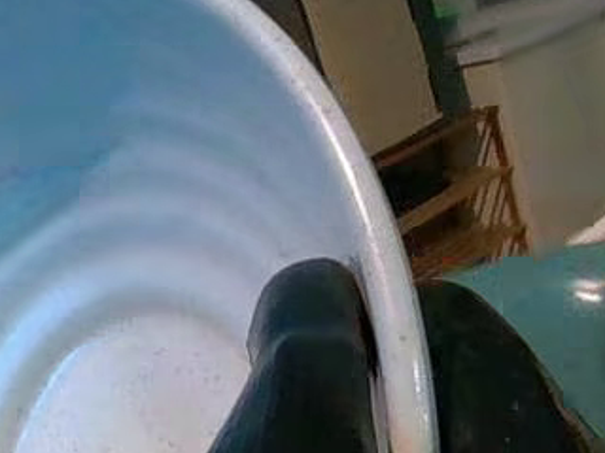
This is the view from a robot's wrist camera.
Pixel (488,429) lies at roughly 6.3 cm from the camera.
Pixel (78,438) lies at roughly 13.9 cm from the camera.
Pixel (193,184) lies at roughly 12.4 cm from the camera.
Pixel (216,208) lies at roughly 12.2 cm from the camera.
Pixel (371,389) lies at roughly 7.0 cm from the camera.
